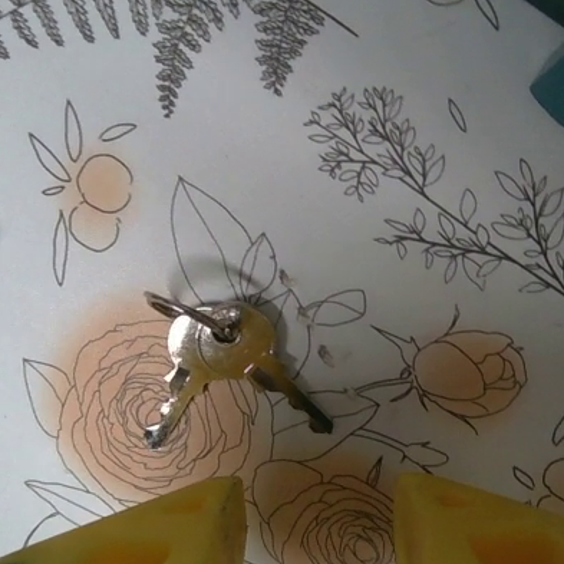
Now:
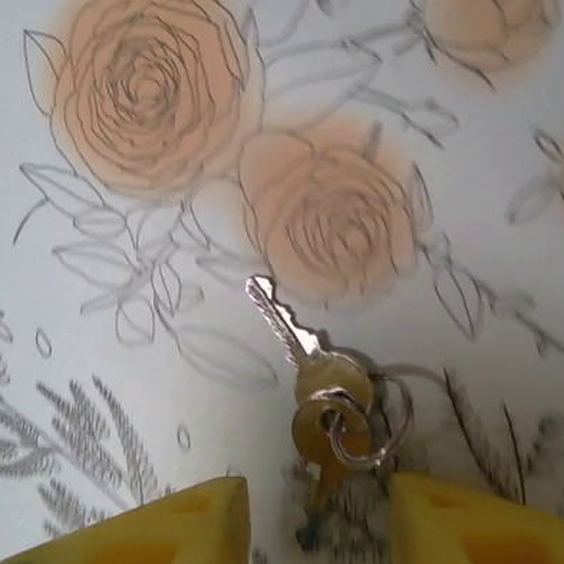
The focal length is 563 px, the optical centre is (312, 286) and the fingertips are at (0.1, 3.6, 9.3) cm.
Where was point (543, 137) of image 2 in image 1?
[518, 470]
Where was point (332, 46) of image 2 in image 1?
[334, 391]
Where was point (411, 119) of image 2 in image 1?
[406, 453]
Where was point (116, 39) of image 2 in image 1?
[123, 373]
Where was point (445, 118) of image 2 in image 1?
[436, 453]
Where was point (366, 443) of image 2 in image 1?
out of view
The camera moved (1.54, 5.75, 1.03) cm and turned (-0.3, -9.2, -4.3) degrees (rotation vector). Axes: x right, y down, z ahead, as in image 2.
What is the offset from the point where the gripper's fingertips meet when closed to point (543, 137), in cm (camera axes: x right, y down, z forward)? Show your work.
Same point in image 1: (518, 470)
Lens distortion: small
Corrected for the turn = (518, 470) rotated by (0.3, 9.2, 4.3) degrees = (611, 500)
Parallax in y = 500 - 137 = 363 px
Pixels from centre = 500 - 286 = 214 px
Depth = (focal length * move down - pixels from centre * move ahead) / parallax = (563 * 5.75 - 214 * 1.03) / 363 = (3237.25 - 220.42) / 363 = 3016.83 / 363 = 8.3 cm
Right of the camera = (x - centre x) * depth / focal length = (543 - 312) * 8.3 / 563 = 3.4 cm
Down from the camera = (y - centre y) * depth / focal length = (137 - 286) * 8.3 / 563 = -2.2 cm
Offset = (right, down, depth) - fingertips = (3.4, -2.2, 8.3) - (0.1, 3.6, 9.3) = (3.3, -5.8, -1.0) cm
Would closing now pinch that exact spot? no
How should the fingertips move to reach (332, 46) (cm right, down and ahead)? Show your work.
Same point in image 1: (334, 391)
Lens distortion: small
Corrected for the turn = (334, 391) rotated by (0.3, 9.2, 4.3) degrees = (418, 395)
Parallax in y = 395 - 46 = 349 px
Pixels from centre = 395 - 286 = 109 px
Depth = (focal length * move down - pixels from centre * move ahead) / parallax = (563 * 5.75 - 109 * 1.03) / 349 = (3237.25 - 112.27) / 349 = 3124.98 / 349 = 9.0 cm
Right of the camera = (x - centre x) * depth / focal length = (332 - 312) * 9.0 / 563 = 0.3 cm
Down from the camera = (y - centre y) * depth / focal length = (46 - 286) * 9.0 / 563 = -3.8 cm
Offset = (right, down, depth) - fingertips = (0.3, -3.8, 9.0) - (0.1, 3.6, 9.3) = (0.2, -7.4, -0.3) cm
Would closing now pinch that exact spot? no
